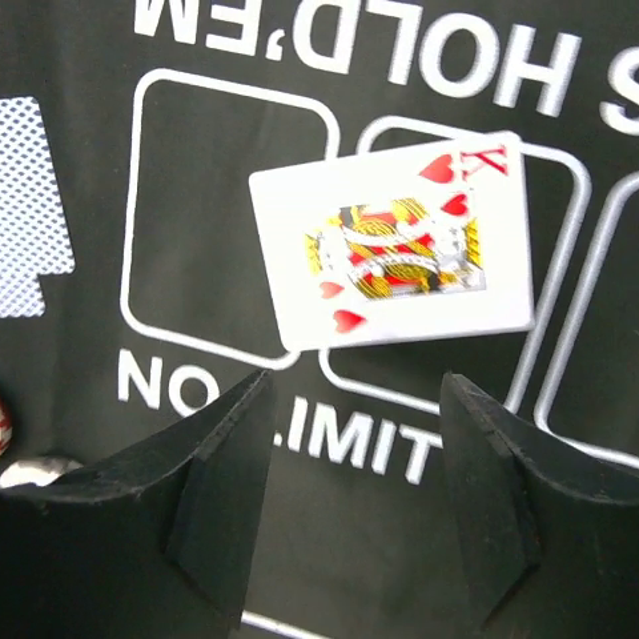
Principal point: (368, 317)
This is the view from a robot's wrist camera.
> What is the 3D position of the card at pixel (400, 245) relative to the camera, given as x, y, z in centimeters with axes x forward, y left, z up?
(17.3, -1.0, 2.4)
